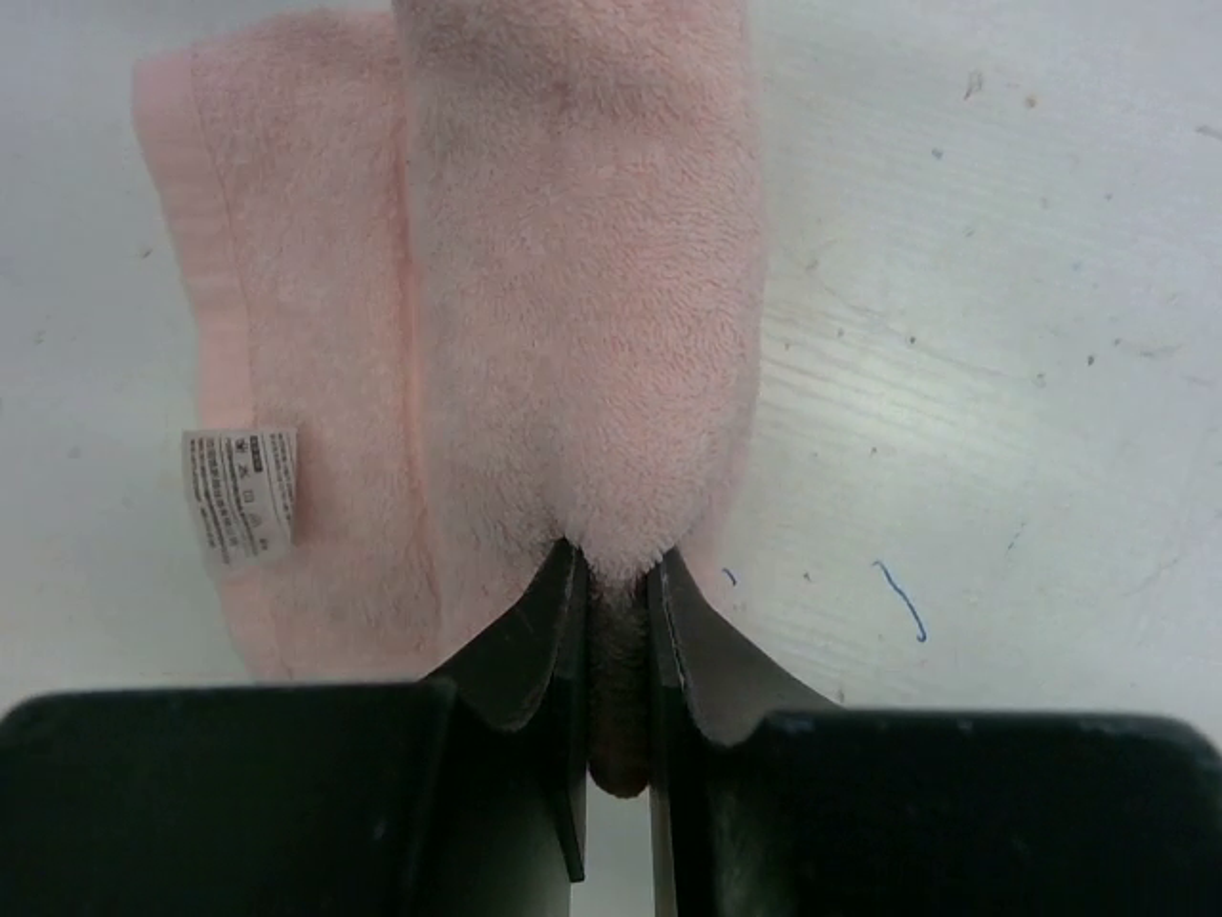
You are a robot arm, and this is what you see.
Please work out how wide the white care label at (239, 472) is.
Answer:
1.0 inches.
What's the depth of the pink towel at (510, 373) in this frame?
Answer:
6.0 inches.
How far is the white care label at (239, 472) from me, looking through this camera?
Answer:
7.2 inches.
